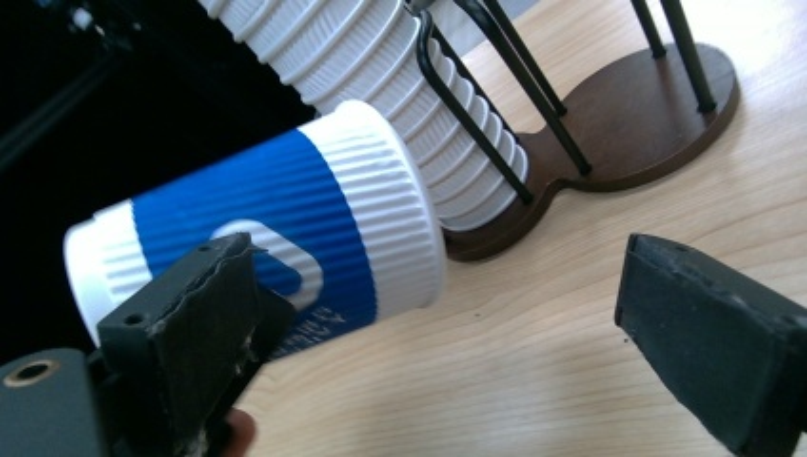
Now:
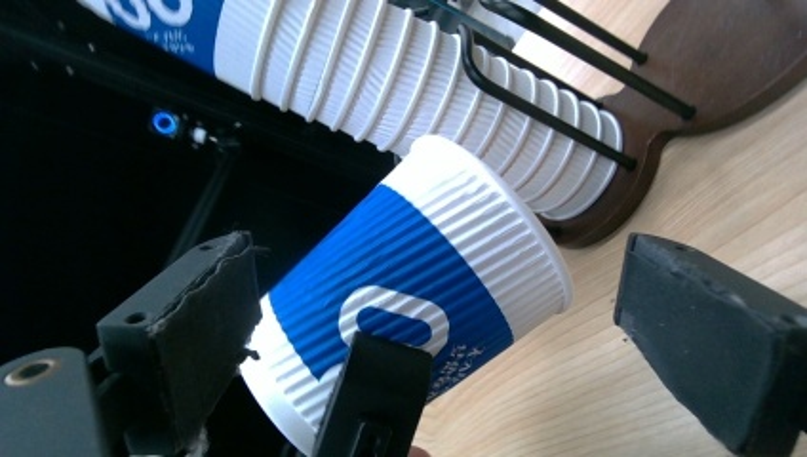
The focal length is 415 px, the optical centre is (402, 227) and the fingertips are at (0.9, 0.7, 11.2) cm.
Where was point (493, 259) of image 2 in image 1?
[383, 233]
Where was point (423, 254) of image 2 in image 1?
[318, 207]
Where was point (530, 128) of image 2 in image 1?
[456, 133]
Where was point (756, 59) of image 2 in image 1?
[645, 144]
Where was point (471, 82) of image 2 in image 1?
[418, 68]
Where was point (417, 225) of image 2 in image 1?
[321, 178]
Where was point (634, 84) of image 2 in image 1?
[555, 127]
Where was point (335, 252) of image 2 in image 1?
[228, 178]
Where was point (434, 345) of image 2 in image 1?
[301, 300]
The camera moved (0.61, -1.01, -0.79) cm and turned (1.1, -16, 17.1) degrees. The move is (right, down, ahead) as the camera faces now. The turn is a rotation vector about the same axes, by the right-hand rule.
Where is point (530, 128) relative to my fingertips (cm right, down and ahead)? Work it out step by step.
In image 1: (456, 133)
Lens distortion: small
Without the rotation = (456, 133) rotated by (-1.1, 16, -17.1) degrees = (547, 105)
Parallax in y = 105 - 128 = -23 px
Pixels from centre = 105 - 227 = -122 px
Depth = (focal length × move down - pixels from centre × move ahead) / parallax = (415 × (-1.01) - (-122) × (-0.79)) / (-23) = (-419.15 - 96.38) / (-23) = -515.53 / (-23) = 22.4 cm
Right of the camera = (x - centre x) × depth / focal length = (530 - 402) × 22.4 / 415 = 6.9 cm
Down from the camera = (y - centre y) × depth / focal length = (128 - 227) × 22.4 / 415 = -5.3 cm
Offset = (right, down, depth) - fingertips = (6.9, -5.3, 22.4) - (0.9, 0.7, 11.2) = (6.0, -6.0, 11.2) cm
If I closed now, would that point be between the fingertips? no
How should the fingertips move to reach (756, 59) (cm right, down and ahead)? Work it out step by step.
In image 1: (645, 144)
Lens distortion: small
Without the rotation = (645, 144) rotated by (-1.1, 16, -17.1) degrees = (786, 31)
Parallax in x = 786 - 756 = 30 px
Pixels from centre = 786 - 402 = 384 px
Depth = (focal length × move right - pixels from centre × move ahead) / parallax = (415 × 0.61 - 384 × (-0.79)) / 30 = (253.15 - (-303.36)) / 30 = 556.51 / 30 = 18.6 cm
Right of the camera ≈ 16.0 cm
Down from the camera ≈ -7.6 cm
Offset = (right, down, depth) - fingertips = (16.0, -7.6, 18.6) - (0.9, 0.7, 11.2) = (15.1, -8.3, 7.4) cm
If I closed now, would that point be between the fingertips? no
